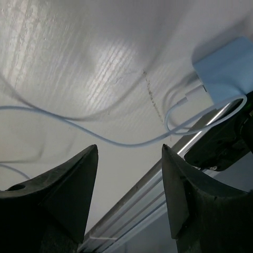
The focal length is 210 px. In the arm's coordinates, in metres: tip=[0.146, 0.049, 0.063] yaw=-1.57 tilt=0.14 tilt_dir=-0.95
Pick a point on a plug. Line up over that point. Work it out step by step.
Plug: pixel (230, 68)
Going straight down, the gripper lands at: (123, 100)
Gap right in the picture ≈ 0.079 m
Gap up in the picture ≈ 0.040 m
Picture right, in the arm's axes = (cos(yaw), sin(yaw)) = (cos(-1.57), sin(-1.57)) = (0.001, -1.000)
Picture up, in the arm's axes = (-sin(yaw), cos(yaw)) = (1.000, 0.001)
Move = gap right · picture right + gap up · picture up = 0.079 · (0.001, -1.000) + 0.040 · (1.000, 0.001) = (0.040, -0.079) m
Target = tip + move = (0.146, 0.049) + (0.040, -0.079) = (0.186, -0.030) m
Length of the move = √(0.040² + (-0.079)²) = 0.089 m
Lined up before the move (within 0.02 m)? 0.089 ≥ 0.02, so no
